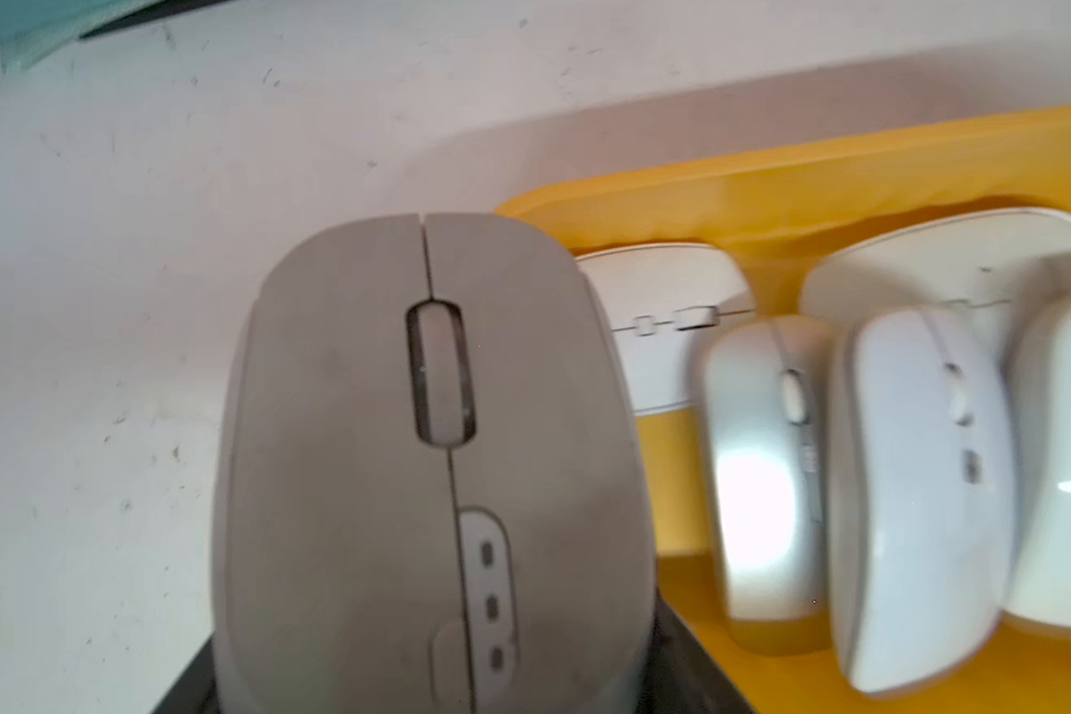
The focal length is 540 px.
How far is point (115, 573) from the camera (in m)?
0.26
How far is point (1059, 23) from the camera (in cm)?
20.2
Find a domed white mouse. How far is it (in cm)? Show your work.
Position in the image: (921, 459)
Edges: (916, 308), (926, 679)
Apparent size = √((926 − 916)² + (679 − 308)²) = 371 px
Physical size ≈ 10.3 cm
Depth = focal length × physical size / apparent size = 540 × 10.3 / 371 = 15.0 cm
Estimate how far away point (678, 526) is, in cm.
21.1
